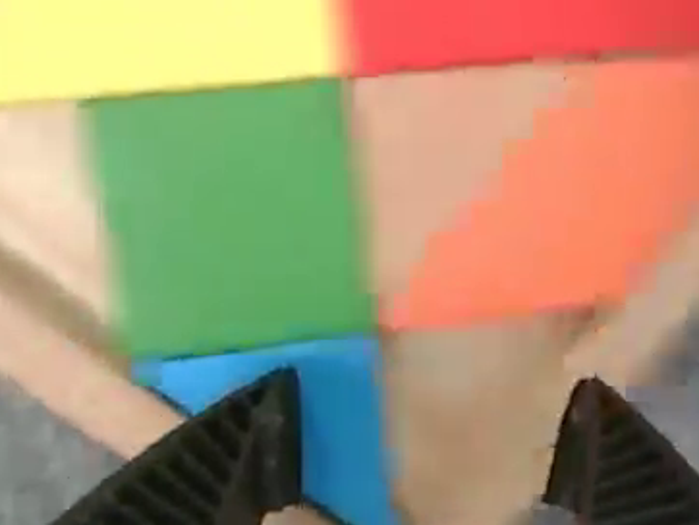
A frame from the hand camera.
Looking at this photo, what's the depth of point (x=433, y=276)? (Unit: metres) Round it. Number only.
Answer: 0.12
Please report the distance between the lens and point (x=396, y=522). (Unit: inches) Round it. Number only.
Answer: 5
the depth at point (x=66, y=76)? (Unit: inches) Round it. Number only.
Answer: 5
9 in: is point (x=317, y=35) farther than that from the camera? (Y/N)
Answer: N
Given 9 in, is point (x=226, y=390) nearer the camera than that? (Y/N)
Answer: Y
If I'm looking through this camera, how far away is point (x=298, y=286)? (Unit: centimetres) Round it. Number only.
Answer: 12
